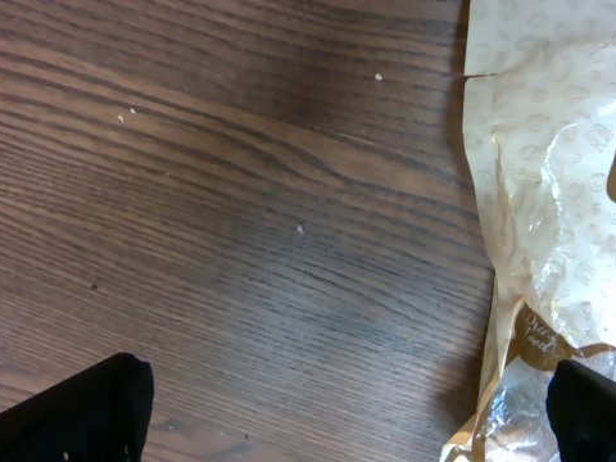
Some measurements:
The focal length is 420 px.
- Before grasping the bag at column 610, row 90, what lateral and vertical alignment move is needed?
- 7.2 cm right, then 5.8 cm up.
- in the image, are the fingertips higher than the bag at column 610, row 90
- No.
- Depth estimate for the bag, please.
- 11.0 cm.
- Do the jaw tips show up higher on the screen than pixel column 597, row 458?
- Yes.
